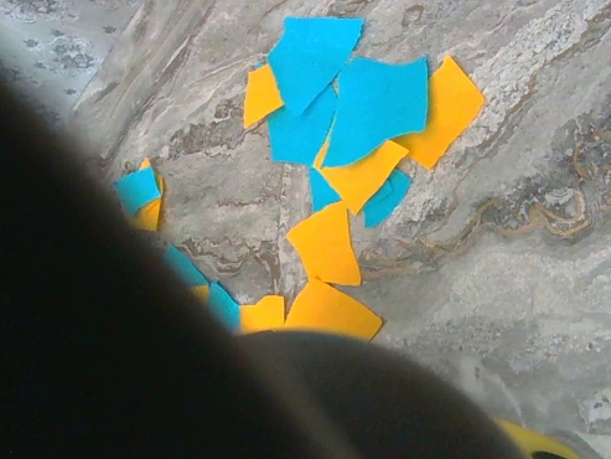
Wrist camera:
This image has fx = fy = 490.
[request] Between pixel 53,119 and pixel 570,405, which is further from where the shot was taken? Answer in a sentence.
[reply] Out of pixel 570,405 and pixel 53,119, the one further from the camera is pixel 53,119.
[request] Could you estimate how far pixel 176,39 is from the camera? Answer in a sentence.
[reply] Relative to the camera, pixel 176,39 sits at a depth of 17.9 in.
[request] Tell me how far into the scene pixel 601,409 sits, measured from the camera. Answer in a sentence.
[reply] The range from the camera to pixel 601,409 is 7.6 in.
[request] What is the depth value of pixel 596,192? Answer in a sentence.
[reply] Along the camera's viewing axis, pixel 596,192 is 7.9 in out.
